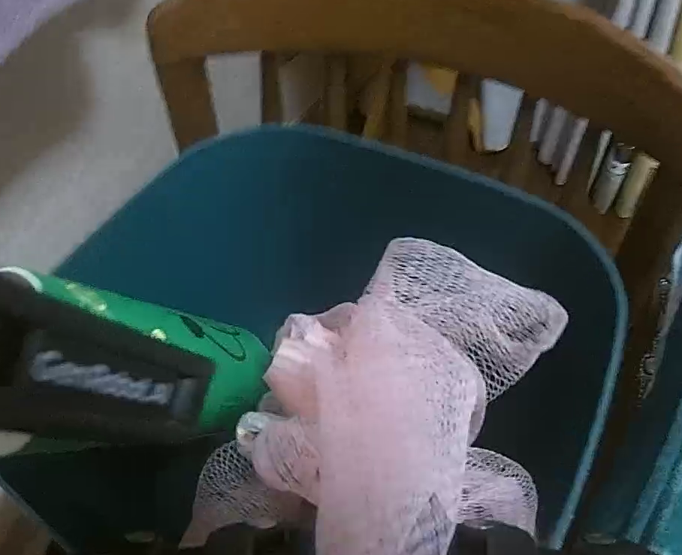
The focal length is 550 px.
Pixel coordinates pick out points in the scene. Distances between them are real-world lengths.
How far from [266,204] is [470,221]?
0.386 feet

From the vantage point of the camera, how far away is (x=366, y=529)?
0.096 m

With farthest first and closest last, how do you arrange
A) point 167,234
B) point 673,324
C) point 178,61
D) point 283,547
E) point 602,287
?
point 673,324
point 178,61
point 167,234
point 602,287
point 283,547

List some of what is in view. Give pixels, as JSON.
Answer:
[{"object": "net", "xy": [384, 399]}]

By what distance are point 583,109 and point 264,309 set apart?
0.265m

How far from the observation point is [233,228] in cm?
32.3

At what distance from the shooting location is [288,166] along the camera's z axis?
0.310 metres

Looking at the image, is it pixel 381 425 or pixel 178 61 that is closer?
pixel 381 425

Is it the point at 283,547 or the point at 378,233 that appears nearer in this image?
the point at 283,547

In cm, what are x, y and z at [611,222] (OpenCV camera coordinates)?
(68.4, -16.1, 131.6)

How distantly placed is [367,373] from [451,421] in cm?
2.1

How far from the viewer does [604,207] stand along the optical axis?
1340 millimetres

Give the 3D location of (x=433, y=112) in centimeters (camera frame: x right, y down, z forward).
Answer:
(25.2, -47.3, 152.8)

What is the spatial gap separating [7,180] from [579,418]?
0.810 meters

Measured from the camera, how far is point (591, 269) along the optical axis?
0.234 metres

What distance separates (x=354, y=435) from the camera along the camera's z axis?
11.0 cm

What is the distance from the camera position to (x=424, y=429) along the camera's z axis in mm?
110

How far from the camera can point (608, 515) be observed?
0.370 metres
